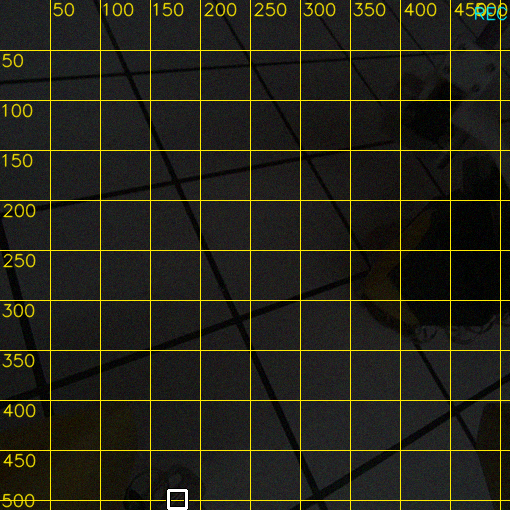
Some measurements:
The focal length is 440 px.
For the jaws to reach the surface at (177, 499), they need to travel 5.8 cm to the left, 10.9 cm down and 5.8 cm forward.
